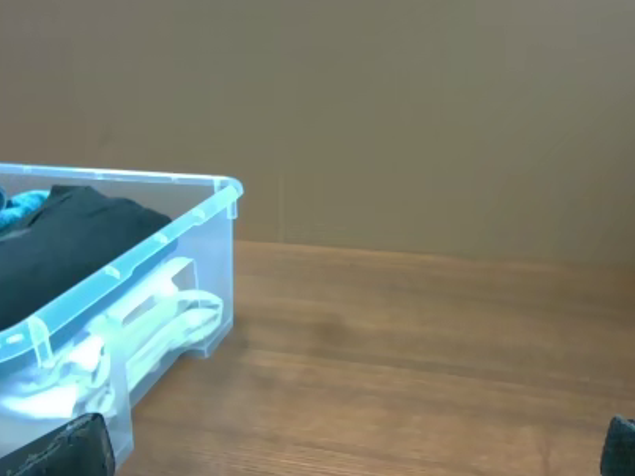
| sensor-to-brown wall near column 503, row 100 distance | 21.2 inches |
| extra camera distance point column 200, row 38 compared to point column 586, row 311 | 4.3 inches |
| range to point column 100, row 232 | 15.6 inches |
